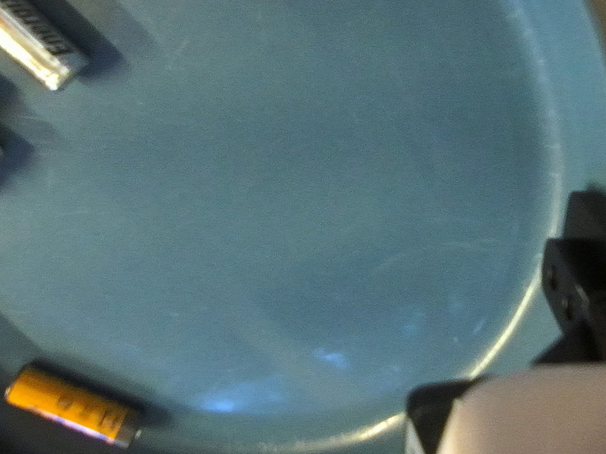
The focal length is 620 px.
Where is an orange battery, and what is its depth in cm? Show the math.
Location: (72, 405)
Edge pixels: (12, 382), (134, 429)
Size in the image = sqrt((134 - 12)**2 + (429 - 382)**2) = 131 px
Actual size ~ 4.7 cm
Distance from the camera = focal length * actual size / size in the image = 620 * 4.7 / 131 = 22.2 cm
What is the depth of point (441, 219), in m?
0.183
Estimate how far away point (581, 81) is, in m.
0.154
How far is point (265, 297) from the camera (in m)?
0.203
